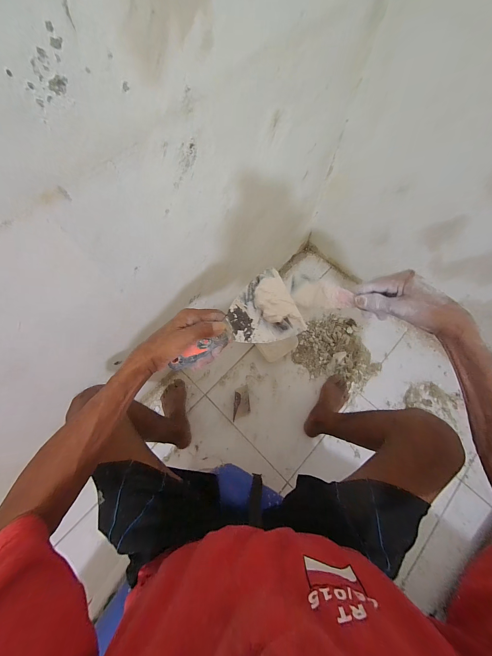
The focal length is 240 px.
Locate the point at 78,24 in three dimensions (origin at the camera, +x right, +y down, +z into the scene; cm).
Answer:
(-15.0, -27.0, 21.3)

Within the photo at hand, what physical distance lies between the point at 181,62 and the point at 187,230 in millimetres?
241

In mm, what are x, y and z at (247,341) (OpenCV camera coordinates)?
(1, 19, 335)

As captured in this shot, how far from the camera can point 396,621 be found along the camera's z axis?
22.5 cm

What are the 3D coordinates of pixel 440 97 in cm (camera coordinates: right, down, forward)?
(44.3, -52.7, 56.3)

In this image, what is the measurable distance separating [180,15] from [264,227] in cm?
49.5

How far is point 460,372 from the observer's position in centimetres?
31.8

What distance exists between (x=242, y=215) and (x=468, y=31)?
55.5 cm

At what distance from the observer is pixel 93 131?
0.272 meters

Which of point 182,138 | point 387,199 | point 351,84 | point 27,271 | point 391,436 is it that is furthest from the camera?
point 387,199

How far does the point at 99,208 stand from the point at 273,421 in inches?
31.72

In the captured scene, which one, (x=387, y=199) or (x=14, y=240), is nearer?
(x=14, y=240)

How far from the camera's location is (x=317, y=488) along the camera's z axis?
0.521 meters

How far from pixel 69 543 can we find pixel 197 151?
3.748 ft

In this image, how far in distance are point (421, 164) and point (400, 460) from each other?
0.738m

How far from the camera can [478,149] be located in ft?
1.826

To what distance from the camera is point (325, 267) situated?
1118 millimetres

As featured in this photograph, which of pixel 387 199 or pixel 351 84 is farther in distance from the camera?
pixel 387 199

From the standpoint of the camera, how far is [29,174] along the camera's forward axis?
253mm

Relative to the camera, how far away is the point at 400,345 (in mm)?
980

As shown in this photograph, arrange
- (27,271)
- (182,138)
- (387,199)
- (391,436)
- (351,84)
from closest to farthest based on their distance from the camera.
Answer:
(27,271) < (182,138) < (391,436) < (351,84) < (387,199)

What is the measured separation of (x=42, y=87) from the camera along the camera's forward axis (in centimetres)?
22.1

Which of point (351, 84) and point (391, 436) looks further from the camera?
point (351, 84)
